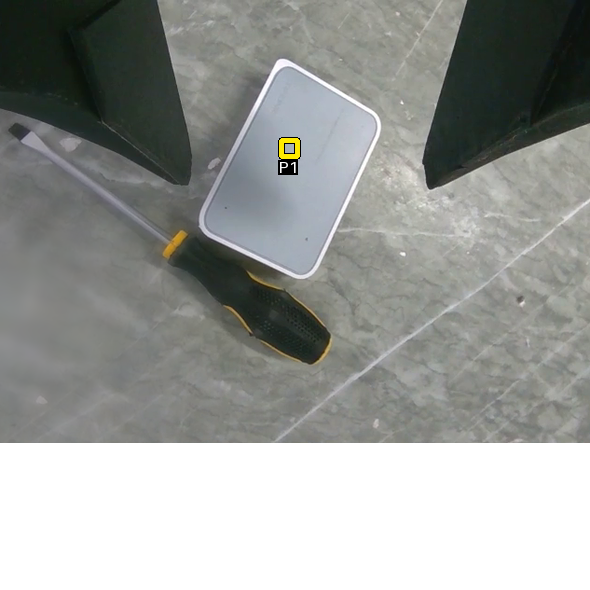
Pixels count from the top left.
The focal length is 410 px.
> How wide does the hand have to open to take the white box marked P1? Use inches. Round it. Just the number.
3
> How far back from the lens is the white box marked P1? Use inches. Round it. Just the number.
9
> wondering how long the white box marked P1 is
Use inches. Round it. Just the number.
4
